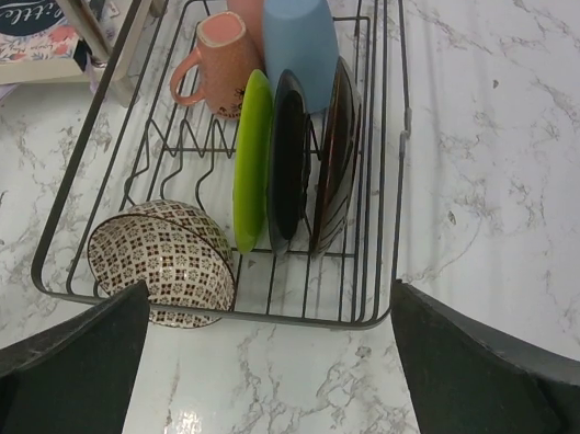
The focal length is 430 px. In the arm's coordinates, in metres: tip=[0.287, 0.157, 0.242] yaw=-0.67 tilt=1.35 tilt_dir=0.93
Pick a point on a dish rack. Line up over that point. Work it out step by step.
Dish rack: at (304, 320)
Where the gripper would land: (313, 387)
Gap right in the picture ≈ -0.004 m
Gap up in the picture ≈ 0.050 m
Picture right, in the arm's axes = (cos(yaw), sin(yaw)) = (cos(-0.67), sin(-0.67)) = (0.784, -0.621)
Picture up, in the arm's axes = (-sin(yaw), cos(yaw)) = (0.621, 0.784)
Move = gap right × picture right + gap up × picture up = -0.004 × (0.784, -0.621) + 0.050 × (0.621, 0.784) = (0.028, 0.042) m
Target = tip + move = (0.287, 0.157) + (0.028, 0.042) = (0.315, 0.199) m
Length of the move = √(0.028² + 0.042²) = 0.050 m
Already lined up (within 0.02 m)? 0.050 ≥ 0.02, so no
